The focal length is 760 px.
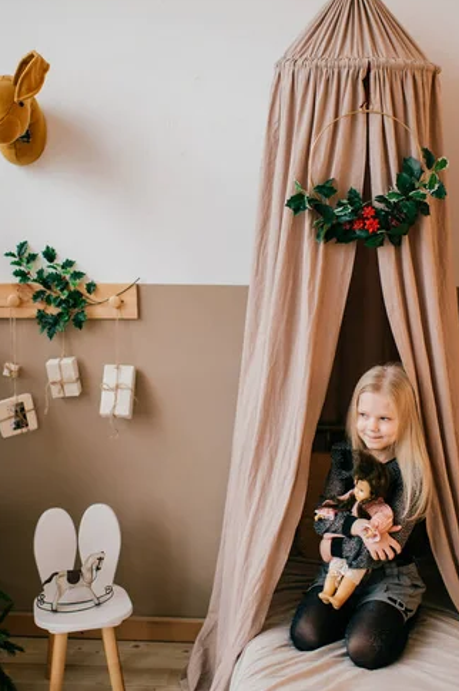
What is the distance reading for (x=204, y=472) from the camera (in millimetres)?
2920

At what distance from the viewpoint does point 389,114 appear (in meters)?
2.24

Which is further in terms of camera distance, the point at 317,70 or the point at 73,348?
the point at 73,348

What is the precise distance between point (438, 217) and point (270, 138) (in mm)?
586

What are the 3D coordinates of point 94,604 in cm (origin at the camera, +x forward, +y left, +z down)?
(257, 45, 86)

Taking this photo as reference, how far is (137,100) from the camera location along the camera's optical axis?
110 inches

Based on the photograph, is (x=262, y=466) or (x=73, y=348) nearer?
(x=262, y=466)

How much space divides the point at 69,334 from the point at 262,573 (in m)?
1.21

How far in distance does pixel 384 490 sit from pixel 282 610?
0.50 meters

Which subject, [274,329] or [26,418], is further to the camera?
[26,418]

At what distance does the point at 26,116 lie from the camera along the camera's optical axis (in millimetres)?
2535

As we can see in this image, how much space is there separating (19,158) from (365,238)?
53.2 inches

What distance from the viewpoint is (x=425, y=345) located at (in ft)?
7.46

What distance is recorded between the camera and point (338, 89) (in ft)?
7.46

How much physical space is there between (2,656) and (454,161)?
2473 mm

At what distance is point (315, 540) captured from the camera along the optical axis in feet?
8.81

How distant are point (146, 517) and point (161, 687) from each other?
0.60 m

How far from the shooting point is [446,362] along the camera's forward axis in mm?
2271

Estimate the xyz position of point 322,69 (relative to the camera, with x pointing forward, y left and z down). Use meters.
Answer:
(2.27, -0.28, -0.84)

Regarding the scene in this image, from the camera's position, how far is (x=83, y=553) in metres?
2.75

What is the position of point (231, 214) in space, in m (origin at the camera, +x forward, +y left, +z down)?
(2.81, -0.01, -0.49)
